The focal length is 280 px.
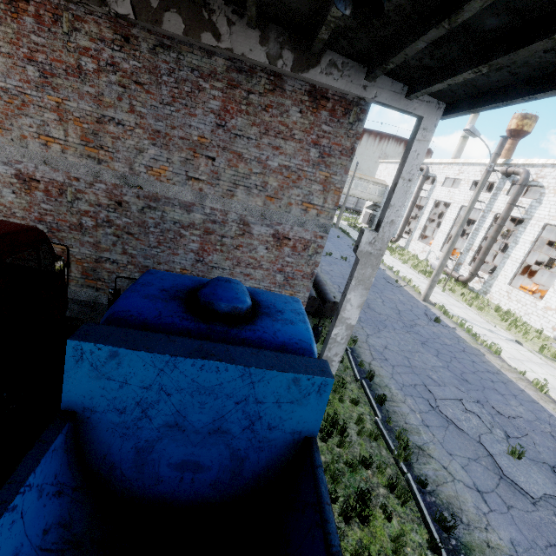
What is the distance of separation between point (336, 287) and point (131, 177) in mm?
12783

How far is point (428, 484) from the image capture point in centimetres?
647

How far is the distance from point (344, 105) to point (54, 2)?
6.35 meters

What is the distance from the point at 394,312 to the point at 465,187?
21535 millimetres

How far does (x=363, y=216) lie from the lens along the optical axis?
164 ft

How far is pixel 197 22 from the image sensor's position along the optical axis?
5289 millimetres

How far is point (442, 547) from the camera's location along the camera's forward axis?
509 cm

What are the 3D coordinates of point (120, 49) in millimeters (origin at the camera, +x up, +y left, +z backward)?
(4899, 3374, -5949)

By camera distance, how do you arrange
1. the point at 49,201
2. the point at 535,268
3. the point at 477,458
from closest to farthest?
the point at 49,201 → the point at 477,458 → the point at 535,268

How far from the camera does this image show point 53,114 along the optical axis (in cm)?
630

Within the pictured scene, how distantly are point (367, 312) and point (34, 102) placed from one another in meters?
14.5

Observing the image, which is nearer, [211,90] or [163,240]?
[211,90]

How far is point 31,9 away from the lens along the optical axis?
5.60 m

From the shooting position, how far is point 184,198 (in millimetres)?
7223

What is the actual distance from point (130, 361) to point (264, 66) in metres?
6.19

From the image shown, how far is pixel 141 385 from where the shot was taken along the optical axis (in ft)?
9.57

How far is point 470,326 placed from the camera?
16.6m

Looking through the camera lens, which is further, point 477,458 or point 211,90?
point 477,458

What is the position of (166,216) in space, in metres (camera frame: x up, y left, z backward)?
(1.62, 2.96, -7.36)

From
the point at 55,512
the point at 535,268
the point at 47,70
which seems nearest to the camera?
the point at 55,512

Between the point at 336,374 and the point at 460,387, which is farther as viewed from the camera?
the point at 460,387

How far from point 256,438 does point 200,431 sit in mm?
652

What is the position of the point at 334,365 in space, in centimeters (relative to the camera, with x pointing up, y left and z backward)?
(-276, -180, -880)
